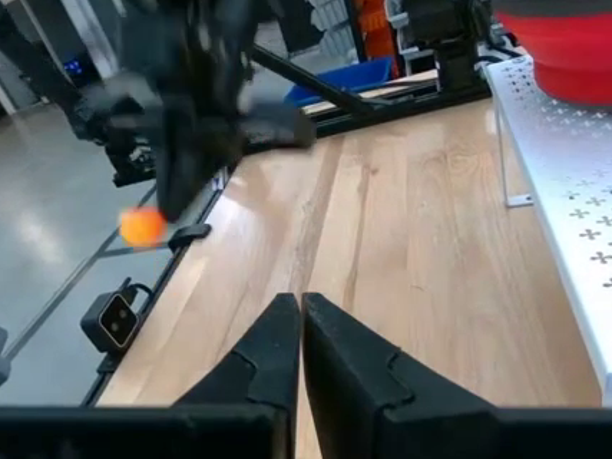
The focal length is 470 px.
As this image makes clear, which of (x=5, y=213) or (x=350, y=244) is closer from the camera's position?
(x=350, y=244)

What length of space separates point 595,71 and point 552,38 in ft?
0.09

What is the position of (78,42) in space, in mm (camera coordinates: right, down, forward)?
(-2680, -2205, 5143)

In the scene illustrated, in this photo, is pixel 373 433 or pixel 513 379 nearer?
pixel 373 433

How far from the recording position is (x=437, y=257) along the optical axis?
43.3 centimetres

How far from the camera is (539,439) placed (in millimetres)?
35

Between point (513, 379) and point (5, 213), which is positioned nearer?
point (513, 379)

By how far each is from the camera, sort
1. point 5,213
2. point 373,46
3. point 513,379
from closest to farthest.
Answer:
point 513,379 → point 373,46 → point 5,213

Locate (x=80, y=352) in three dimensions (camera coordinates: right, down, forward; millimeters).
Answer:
(-998, 545, 1934)

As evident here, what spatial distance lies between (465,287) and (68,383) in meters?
1.88

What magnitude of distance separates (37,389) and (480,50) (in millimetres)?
2008

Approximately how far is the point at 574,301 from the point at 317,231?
1.171 ft

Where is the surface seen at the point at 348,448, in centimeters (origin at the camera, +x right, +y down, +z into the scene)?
(0.6, 3.3, 6.9)

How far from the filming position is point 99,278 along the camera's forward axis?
8.003ft

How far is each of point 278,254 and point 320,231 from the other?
0.05 m

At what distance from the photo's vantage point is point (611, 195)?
22.4cm

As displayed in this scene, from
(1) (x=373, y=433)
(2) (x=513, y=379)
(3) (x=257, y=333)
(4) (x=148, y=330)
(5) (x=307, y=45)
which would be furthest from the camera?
(5) (x=307, y=45)

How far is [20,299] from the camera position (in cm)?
254.0

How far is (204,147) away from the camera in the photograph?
33.4cm

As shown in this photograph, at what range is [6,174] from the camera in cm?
483.4

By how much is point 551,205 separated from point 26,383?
87.58 inches

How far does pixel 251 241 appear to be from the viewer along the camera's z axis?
55.9 centimetres

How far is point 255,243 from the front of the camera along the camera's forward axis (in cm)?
55.4
